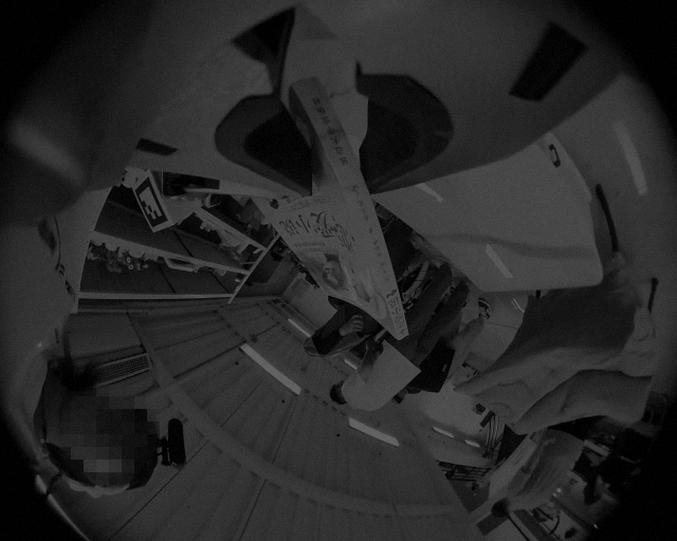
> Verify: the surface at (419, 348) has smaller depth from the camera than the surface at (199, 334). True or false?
True.
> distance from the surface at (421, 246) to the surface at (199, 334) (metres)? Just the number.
3.60
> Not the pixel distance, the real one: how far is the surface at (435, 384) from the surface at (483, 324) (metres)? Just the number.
0.79
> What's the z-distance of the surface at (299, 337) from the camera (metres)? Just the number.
4.96
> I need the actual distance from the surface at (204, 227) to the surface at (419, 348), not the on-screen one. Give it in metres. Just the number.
2.11
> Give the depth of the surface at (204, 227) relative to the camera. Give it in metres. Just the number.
1.18
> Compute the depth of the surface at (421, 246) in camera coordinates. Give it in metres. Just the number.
1.41
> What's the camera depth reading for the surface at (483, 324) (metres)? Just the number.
1.28
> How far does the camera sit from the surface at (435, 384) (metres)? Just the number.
1.28
